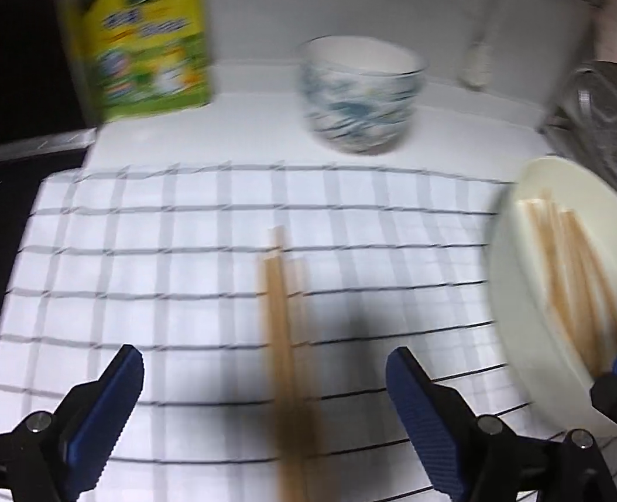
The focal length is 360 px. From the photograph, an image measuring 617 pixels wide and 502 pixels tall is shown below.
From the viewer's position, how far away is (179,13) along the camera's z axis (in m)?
0.296

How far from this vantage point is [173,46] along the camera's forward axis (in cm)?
31.5

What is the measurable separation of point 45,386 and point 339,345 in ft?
0.689

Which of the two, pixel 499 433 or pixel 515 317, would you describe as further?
pixel 515 317

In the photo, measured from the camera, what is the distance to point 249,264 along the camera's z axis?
0.271m

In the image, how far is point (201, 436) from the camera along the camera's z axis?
0.645 ft

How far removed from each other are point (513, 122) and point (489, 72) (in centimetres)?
11.1

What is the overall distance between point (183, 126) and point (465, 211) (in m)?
0.312

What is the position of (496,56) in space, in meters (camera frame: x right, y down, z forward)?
(0.275, -0.271, 0.403)

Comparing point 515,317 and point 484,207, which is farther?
point 484,207

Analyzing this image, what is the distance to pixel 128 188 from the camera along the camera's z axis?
0.923ft

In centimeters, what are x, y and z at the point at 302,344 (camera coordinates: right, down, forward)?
(-0.4, 6.5, 24.3)

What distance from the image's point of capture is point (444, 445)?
0.072 m

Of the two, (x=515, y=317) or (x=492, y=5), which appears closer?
(x=515, y=317)

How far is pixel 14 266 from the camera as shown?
22.9 centimetres

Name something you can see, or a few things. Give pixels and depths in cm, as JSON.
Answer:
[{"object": "checked cloth", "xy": [160, 260], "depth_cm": 25.7}, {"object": "yellow pouch", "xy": [148, 43], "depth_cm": 30.5}, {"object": "white worktop", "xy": [254, 119], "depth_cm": 37.6}]

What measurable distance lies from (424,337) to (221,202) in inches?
7.75

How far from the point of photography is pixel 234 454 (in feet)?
0.638
